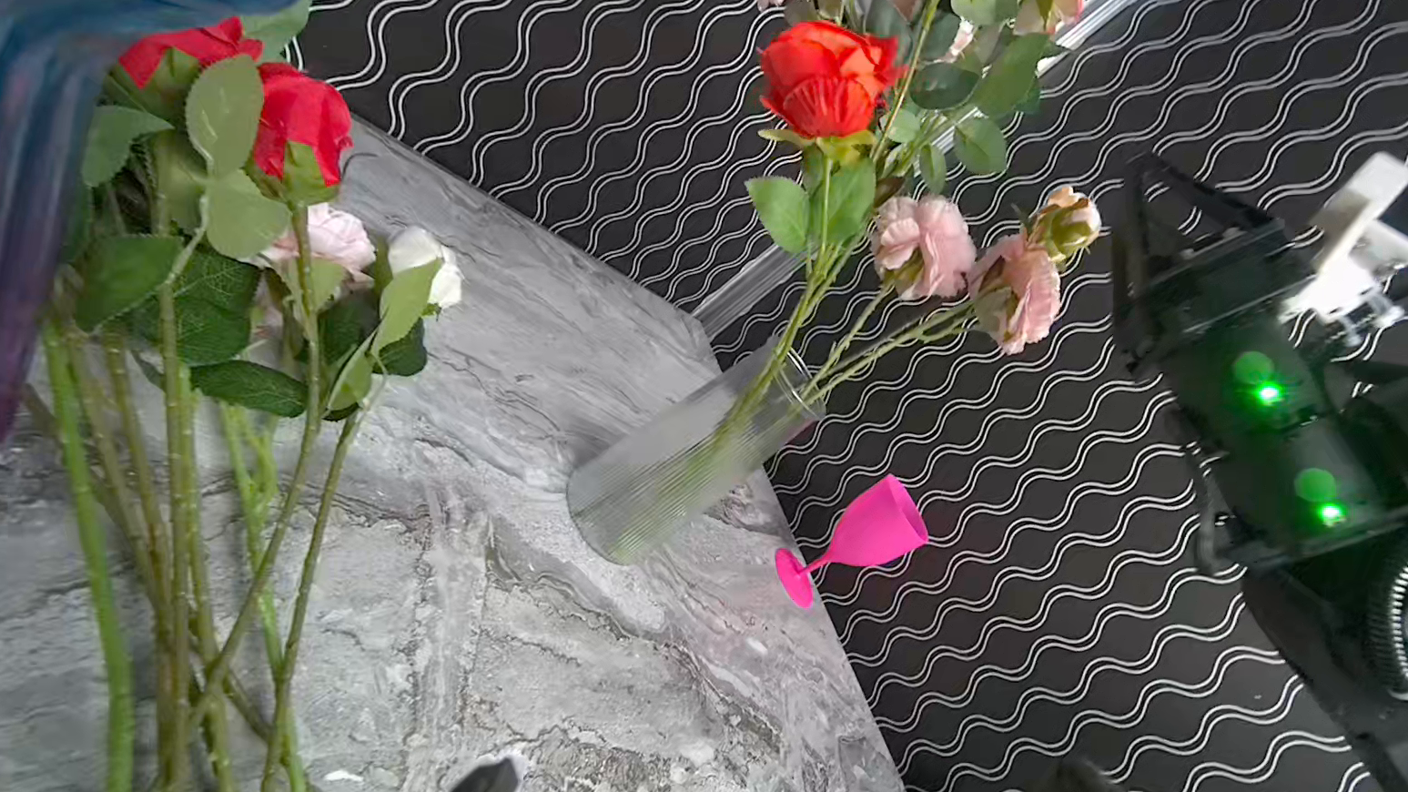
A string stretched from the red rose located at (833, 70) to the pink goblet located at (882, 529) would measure 48 cm.
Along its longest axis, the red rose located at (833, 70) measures 7 cm.
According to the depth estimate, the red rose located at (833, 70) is 30 cm from the camera.
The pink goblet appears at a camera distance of 69 cm.
